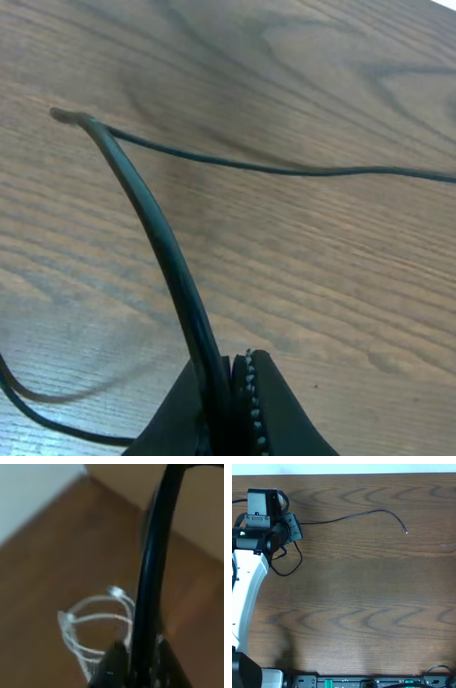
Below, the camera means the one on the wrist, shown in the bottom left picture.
A straight line from the surface at (x=74, y=468) to the surface at (x=91, y=602) would be twenty-six centimetres long.
Relative to the camera, the surface at (x=74, y=468) sits at a depth of seventy-three centimetres.
Between the surface at (x=91, y=602) and the surface at (x=99, y=488), the more distant from the lens is the surface at (x=99, y=488).
